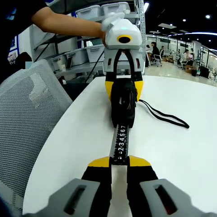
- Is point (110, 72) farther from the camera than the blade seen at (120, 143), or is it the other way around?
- point (110, 72)
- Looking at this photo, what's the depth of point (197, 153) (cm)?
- 10.5 cm
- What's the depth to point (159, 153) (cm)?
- 13.4 cm
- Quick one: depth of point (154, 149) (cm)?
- 14.2 cm
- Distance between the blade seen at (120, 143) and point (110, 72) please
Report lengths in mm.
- 153 mm
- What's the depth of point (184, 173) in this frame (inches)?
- 3.5 in
